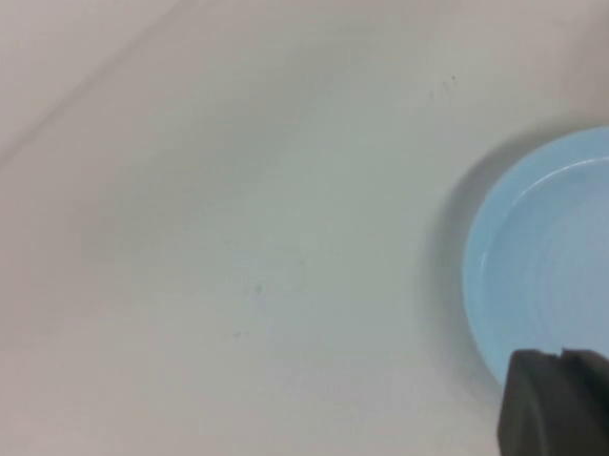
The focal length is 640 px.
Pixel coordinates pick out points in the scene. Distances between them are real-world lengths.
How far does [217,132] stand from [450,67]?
145mm

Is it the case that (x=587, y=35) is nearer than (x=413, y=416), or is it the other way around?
(x=413, y=416)

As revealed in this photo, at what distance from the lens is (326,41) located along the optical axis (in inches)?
15.52

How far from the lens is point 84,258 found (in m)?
0.359

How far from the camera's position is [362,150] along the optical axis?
0.370m

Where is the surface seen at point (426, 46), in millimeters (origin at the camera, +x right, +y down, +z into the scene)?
(74, -110, 390)

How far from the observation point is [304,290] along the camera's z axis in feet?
1.134

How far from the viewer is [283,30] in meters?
0.398

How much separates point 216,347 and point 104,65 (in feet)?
0.608

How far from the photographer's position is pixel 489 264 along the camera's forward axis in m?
0.341

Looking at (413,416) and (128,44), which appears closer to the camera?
(413,416)

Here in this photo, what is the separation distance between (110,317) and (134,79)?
14.6 centimetres

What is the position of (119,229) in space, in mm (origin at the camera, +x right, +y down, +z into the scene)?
(-105, 1, 363)

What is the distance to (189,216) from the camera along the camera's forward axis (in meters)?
0.363

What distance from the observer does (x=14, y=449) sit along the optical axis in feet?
1.084

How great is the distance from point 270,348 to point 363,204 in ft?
0.314

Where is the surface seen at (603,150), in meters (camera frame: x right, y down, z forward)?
(0.164, -0.042, 0.353)

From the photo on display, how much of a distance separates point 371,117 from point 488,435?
0.187 meters

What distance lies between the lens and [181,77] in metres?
0.392

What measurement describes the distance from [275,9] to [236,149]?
0.318ft
